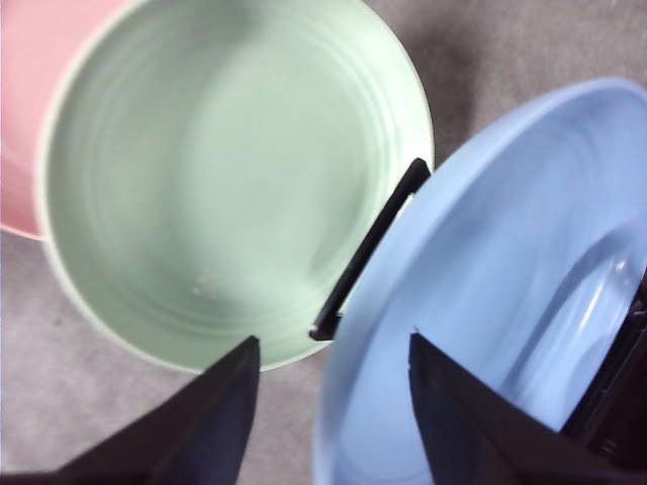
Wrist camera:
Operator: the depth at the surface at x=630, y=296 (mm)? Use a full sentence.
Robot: Seen from the camera, the surface at x=630, y=296 lies at a depth of 228 millimeters.
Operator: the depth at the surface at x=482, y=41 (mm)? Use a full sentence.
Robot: Seen from the camera, the surface at x=482, y=41 lies at a depth of 298 millimeters.
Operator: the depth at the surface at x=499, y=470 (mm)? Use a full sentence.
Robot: Seen from the camera, the surface at x=499, y=470 lies at a depth of 69 millimeters.
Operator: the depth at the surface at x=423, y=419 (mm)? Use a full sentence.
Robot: Seen from the camera, the surface at x=423, y=419 lies at a depth of 105 millimeters.
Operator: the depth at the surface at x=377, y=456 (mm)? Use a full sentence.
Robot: Seen from the camera, the surface at x=377, y=456 lies at a depth of 175 millimeters.
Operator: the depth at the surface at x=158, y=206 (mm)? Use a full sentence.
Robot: Seen from the camera, the surface at x=158, y=206 lies at a depth of 222 millimeters.
